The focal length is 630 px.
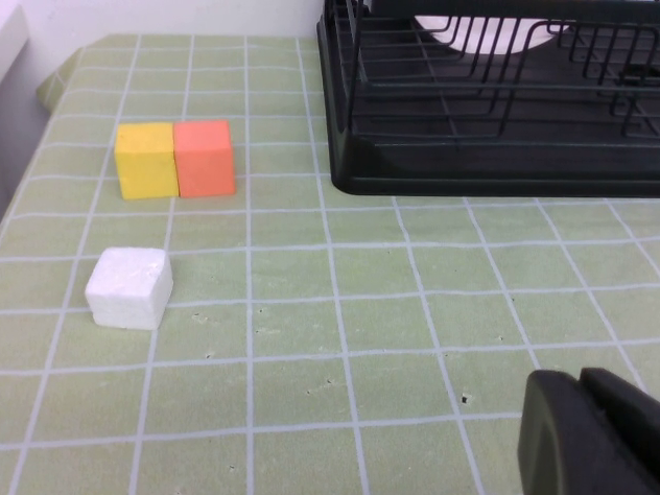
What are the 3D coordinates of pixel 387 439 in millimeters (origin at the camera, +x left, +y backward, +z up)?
(-27, -290, -89)

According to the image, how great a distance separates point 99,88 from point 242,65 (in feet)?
0.414

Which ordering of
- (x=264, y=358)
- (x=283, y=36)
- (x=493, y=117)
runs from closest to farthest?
(x=264, y=358) → (x=493, y=117) → (x=283, y=36)

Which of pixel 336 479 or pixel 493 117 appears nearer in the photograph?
pixel 336 479

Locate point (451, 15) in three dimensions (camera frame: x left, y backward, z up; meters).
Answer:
(-0.067, -0.353, 0.128)

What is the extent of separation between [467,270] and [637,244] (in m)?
0.117

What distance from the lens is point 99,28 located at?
644 millimetres

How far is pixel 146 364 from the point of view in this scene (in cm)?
31.7

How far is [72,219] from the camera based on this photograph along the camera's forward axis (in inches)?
15.80

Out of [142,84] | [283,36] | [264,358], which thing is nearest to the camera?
[264,358]

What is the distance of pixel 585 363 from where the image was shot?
329 mm

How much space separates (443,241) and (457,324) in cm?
7.0

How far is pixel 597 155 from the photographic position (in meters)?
0.437

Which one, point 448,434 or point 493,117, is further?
point 493,117

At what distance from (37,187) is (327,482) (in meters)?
0.286

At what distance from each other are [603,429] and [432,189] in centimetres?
35.3

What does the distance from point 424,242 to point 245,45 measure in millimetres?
319

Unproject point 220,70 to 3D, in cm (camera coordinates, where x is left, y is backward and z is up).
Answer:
(9.8, -56.9, 15.9)

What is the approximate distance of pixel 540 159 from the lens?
0.432 metres

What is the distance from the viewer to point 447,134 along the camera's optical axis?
1.474 feet

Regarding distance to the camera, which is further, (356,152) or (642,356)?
(356,152)

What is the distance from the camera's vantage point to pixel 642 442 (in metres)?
0.087

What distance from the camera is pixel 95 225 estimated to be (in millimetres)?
399
